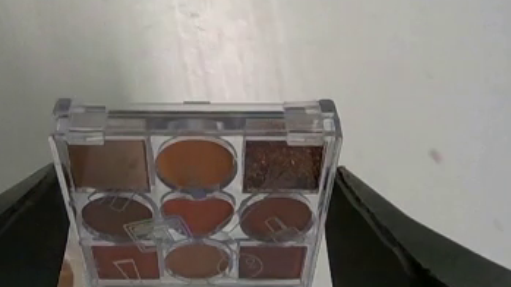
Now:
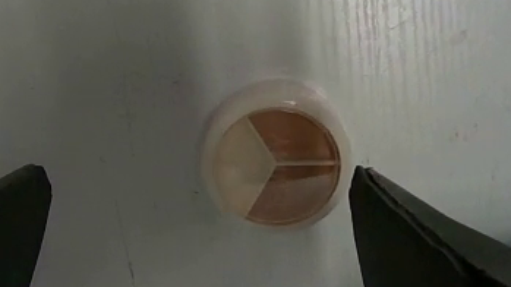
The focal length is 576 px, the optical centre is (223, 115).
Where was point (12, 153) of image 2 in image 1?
out of view
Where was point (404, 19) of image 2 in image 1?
hidden
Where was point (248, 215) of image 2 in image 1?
out of view
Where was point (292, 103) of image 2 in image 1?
hidden
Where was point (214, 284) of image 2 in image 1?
out of view
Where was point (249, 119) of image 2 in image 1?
hidden
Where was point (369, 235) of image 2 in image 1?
on the gripper
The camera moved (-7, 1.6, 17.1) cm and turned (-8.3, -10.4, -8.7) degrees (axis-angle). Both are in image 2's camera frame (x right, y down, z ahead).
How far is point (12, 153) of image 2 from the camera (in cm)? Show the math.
Same point in image 1: out of view, so can't triangulate
Depth ≈ 20.4 cm
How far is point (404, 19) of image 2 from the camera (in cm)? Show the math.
Same point in image 1: hidden, so can't triangulate
Depth ≈ 18.6 cm
